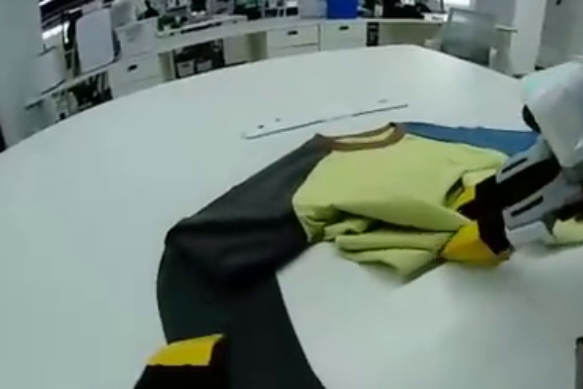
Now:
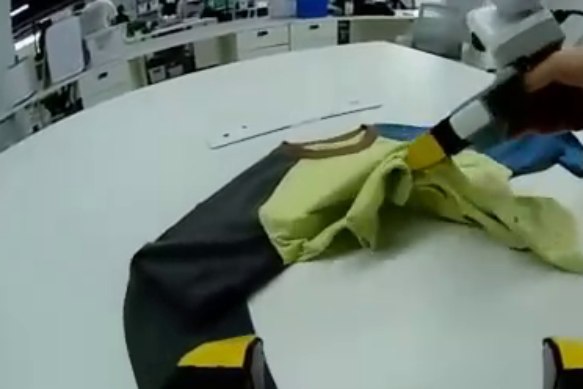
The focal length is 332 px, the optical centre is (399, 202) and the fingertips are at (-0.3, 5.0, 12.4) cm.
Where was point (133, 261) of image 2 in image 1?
[169, 235]
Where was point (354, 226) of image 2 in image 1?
[380, 214]
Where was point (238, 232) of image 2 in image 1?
[271, 213]
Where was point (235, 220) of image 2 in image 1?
[269, 202]
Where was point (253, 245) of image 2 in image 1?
[283, 225]
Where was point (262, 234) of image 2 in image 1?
[293, 215]
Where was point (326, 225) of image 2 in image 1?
[354, 210]
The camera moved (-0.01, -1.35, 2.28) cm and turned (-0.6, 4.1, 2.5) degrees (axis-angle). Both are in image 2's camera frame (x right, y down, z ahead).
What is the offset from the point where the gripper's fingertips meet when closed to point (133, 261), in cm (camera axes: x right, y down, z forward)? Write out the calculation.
Same point in image 1: (169, 235)
Lens distortion: too large to triangulate
Depth ≈ 21.5 cm
Right of the camera ≈ -23.0 cm
Down from the camera ≈ 5.1 cm
From the fingertips = (right, down, depth) − fingertips = (-23.0, 5.1, 21.5) − (-0.3, 5.0, 12.4) = (-22.7, 0.1, 9.1) cm
Would the fingertips close on that exact spot? no
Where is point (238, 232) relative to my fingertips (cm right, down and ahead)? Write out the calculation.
Same point in image 1: (271, 213)
Lens distortion: too large to triangulate
Depth ≈ 26.1 cm
Right of the camera ≈ -13.8 cm
Down from the camera ≈ 2.7 cm
From the fingertips = (right, down, depth) − fingertips = (-13.8, 2.7, 26.1) − (-0.3, 5.0, 12.4) = (-13.5, -2.3, 13.7) cm
Would the fingertips close on that exact spot? no
